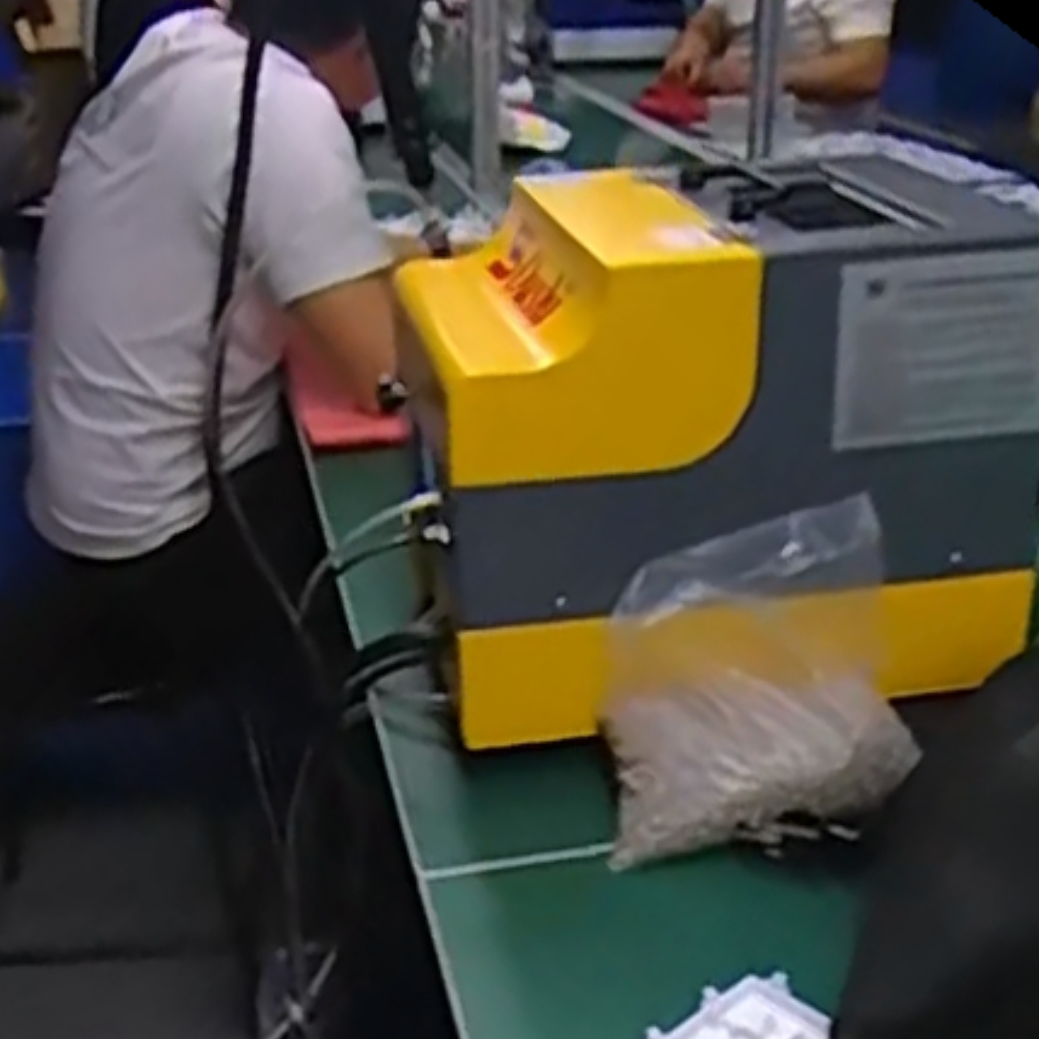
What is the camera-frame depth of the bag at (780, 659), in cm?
78.8
